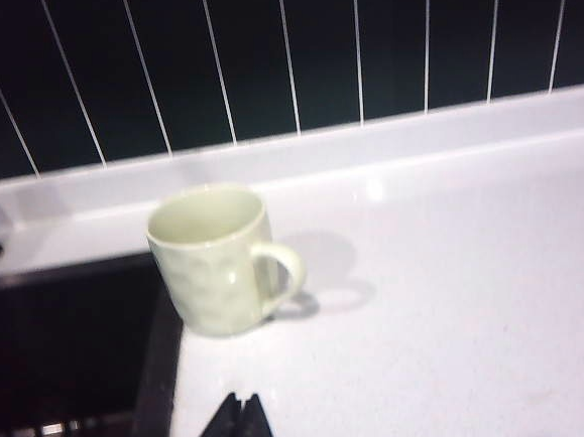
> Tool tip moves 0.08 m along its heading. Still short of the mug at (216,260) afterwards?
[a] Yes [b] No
a
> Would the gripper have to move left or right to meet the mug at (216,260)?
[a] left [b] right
a
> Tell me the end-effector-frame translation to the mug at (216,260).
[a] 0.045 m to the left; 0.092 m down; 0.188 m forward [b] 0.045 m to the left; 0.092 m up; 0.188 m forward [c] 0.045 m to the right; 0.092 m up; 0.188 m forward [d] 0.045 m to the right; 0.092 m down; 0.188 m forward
a
